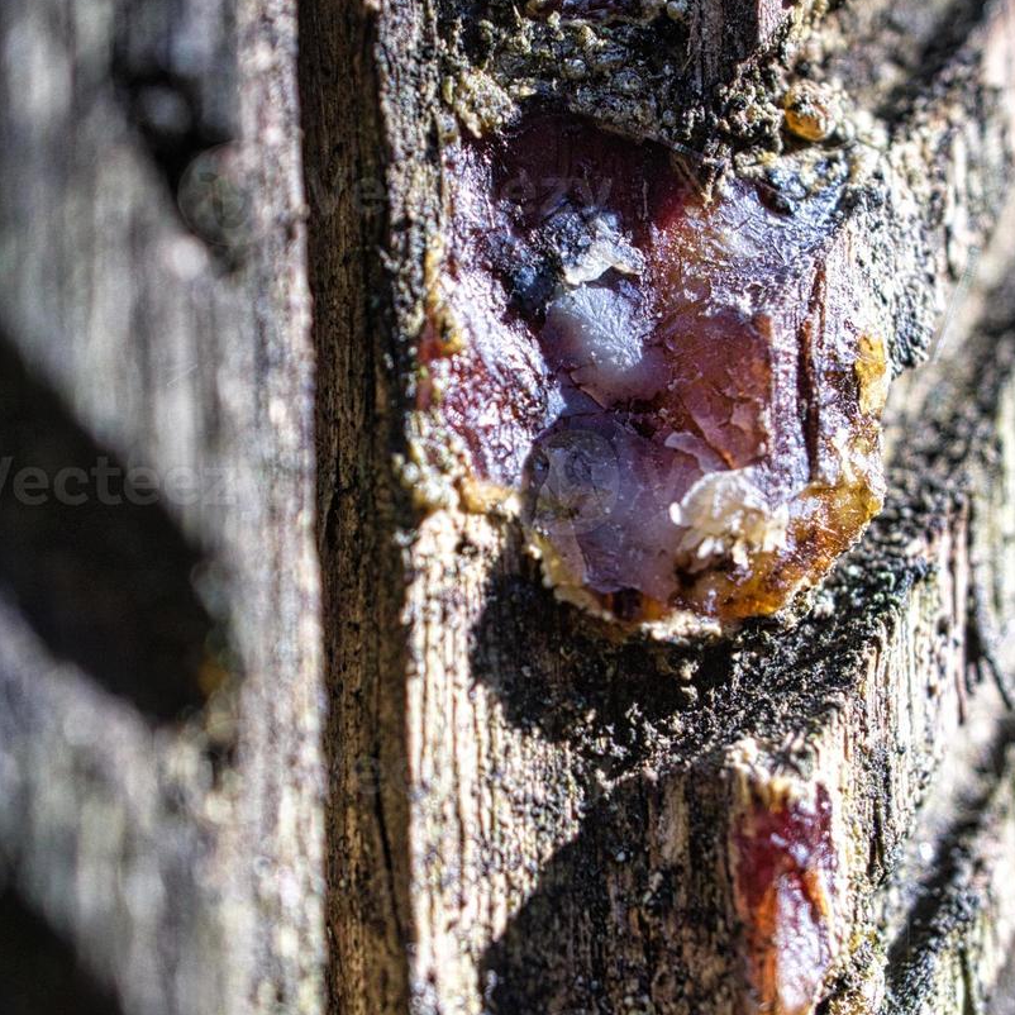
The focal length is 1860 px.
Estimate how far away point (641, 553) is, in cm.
14.2
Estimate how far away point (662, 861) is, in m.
0.139
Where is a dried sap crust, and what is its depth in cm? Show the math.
Pixel: (654, 371)
Endpoints: (491, 137), (805, 582)
Size in the image = sqrt((805 - 491)^2 + (582 - 137)^2) = 545 px
Physical size ≈ 4.2 cm
Distance from the camera = focal length * physical size / size in the image = 1860 * 4.2 / 545 = 14.3 cm
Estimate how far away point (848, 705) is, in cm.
14.3
